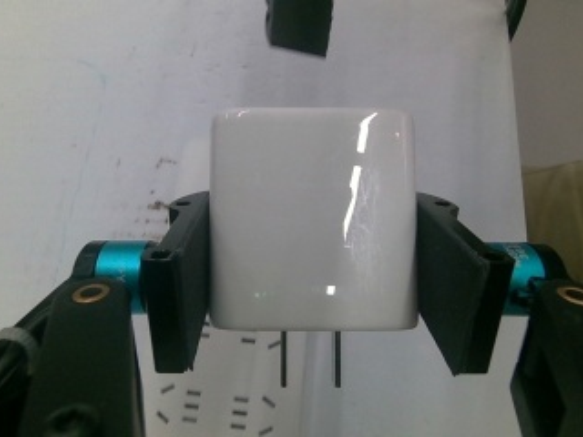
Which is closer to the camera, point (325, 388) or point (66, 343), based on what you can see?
point (66, 343)

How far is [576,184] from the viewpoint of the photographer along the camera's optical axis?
0.349m

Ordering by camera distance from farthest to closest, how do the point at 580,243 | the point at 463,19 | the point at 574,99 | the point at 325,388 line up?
1. the point at 574,99
2. the point at 580,243
3. the point at 463,19
4. the point at 325,388

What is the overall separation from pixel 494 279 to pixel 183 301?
58mm

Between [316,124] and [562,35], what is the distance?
117.6 centimetres

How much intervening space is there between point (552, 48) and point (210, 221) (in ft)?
3.815

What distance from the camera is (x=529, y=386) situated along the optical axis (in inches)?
2.84

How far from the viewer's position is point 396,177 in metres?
0.097

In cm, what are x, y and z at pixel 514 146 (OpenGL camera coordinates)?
(15.0, 4.8, -27.2)

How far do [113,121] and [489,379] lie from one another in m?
0.300

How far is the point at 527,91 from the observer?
93.7 centimetres

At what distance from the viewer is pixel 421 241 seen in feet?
0.316

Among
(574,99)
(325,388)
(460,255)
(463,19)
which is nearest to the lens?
(460,255)

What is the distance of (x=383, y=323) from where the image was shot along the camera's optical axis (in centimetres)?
9.5

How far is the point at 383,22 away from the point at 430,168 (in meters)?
0.125

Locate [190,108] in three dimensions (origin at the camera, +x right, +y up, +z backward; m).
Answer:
(-0.075, 0.081, -0.289)

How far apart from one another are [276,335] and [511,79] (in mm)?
243

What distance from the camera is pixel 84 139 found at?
283mm

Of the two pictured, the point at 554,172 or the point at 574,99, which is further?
the point at 574,99

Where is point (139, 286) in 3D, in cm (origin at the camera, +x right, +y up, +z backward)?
(-3.1, -1.4, -7.9)

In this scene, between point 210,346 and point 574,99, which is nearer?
point 210,346

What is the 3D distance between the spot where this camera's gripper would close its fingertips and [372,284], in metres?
0.025

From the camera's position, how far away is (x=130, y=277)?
0.265 feet

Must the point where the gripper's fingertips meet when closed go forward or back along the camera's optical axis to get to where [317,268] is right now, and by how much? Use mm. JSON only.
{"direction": "back", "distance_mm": 19}

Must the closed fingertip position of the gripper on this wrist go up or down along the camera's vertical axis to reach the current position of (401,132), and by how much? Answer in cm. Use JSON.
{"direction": "up", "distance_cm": 2.9}

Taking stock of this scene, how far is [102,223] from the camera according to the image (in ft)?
0.862

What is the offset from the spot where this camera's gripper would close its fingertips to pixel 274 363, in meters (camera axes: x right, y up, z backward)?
(-0.014, -0.068, -0.093)
